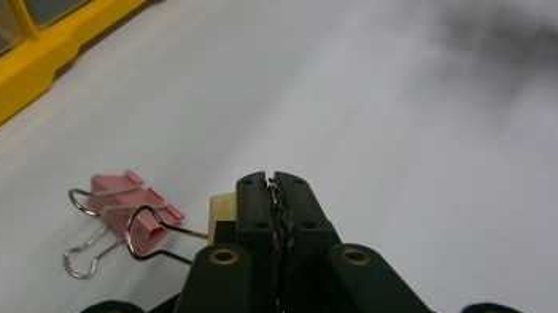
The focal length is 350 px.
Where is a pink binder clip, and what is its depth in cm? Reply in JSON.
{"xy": [118, 197], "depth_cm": 16.3}
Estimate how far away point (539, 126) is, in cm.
24.7
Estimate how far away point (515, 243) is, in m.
0.20
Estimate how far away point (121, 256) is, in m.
0.17
